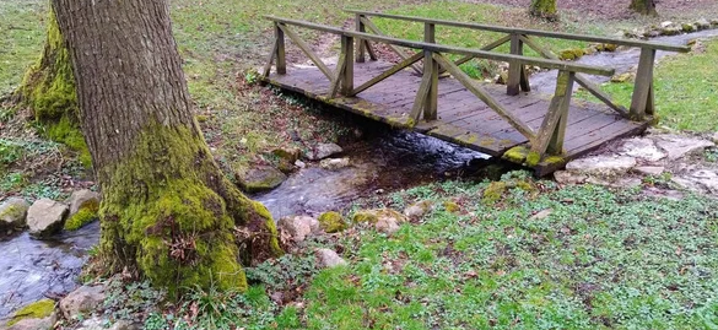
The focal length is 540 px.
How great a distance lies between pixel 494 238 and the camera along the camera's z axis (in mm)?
4428

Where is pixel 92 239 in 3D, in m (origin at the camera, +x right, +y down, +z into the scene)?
(-2.68, 0.75, 5.40)

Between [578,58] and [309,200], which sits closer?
[309,200]

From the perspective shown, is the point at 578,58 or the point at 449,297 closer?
the point at 449,297

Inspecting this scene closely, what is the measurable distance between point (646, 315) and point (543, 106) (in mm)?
4508

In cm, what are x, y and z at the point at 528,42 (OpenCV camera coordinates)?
(237, -172, 753)

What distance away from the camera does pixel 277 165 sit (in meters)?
7.20

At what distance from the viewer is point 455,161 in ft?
25.0

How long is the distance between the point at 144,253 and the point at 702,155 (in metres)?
5.67

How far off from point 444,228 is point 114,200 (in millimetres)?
2694

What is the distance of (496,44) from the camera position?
8219 mm

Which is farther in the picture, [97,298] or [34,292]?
[34,292]

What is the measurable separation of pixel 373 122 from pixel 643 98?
13.0 ft

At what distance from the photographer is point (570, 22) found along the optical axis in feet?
53.8

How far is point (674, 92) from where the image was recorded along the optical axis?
8856 millimetres

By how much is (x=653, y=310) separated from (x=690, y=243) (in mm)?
1030

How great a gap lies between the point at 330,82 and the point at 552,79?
5512 millimetres

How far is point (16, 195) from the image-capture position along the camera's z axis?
5922 mm

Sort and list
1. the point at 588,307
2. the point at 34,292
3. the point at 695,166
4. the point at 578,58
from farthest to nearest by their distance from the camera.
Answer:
1. the point at 578,58
2. the point at 695,166
3. the point at 34,292
4. the point at 588,307

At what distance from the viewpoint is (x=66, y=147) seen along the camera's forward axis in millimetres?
6695

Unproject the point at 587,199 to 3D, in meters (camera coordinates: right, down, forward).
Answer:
(2.12, 0.32, 4.98)

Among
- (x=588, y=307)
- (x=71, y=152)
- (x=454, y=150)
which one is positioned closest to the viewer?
(x=588, y=307)

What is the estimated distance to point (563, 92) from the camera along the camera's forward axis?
5392 mm
